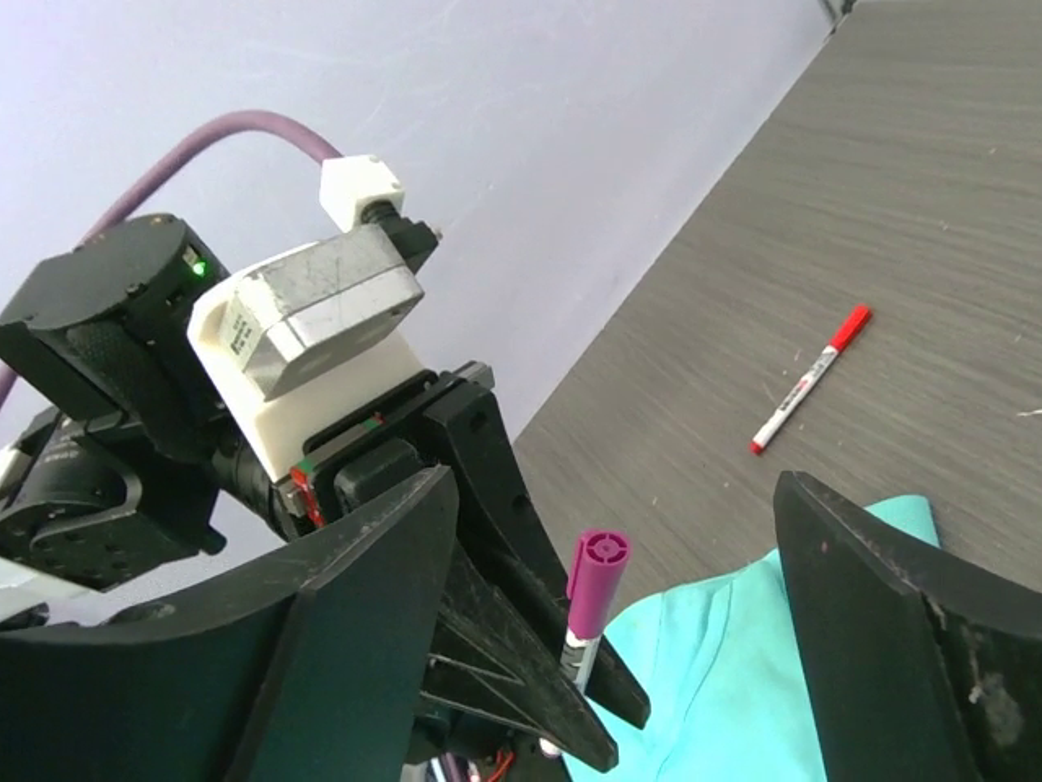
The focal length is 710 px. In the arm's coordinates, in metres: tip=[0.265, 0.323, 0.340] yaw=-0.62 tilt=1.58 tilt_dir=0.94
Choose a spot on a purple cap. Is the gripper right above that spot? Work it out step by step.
Purple cap: pixel (601, 546)
Spot straight below the gripper: (1018, 774)
Offset right in the image ≈ -0.023 m
Offset up in the image ≈ 0.005 m
Image right, in the arm's axes = (cos(yaw), sin(yaw)) = (cos(-0.62), sin(-0.62)) = (0.814, -0.581)
Image up, in the arm's axes = (-sin(yaw), cos(yaw)) = (0.581, 0.814)
Move = offset right * image right + offset up * image up = -0.023 * (0.814, -0.581) + 0.005 * (0.581, 0.814) = (-0.016, 0.017) m
Target = tip + move = (0.265, 0.323) + (-0.016, 0.017) = (0.249, 0.340) m
Distance to move = sqrt((-0.016)^2 + 0.017^2) = 0.023 m
Lined up (within 0.02 m)? 0.023 >= 0.02, so no
